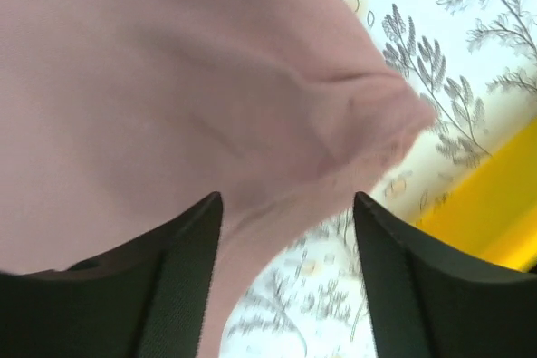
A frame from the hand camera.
Would the part of the pink cloth at (179, 65) survive a crop that discards the left half of the image?
=> No
Say the yellow bin at (513, 210) is blown leftward. Does it drift toward the edge or the middle of the image?
=> The middle
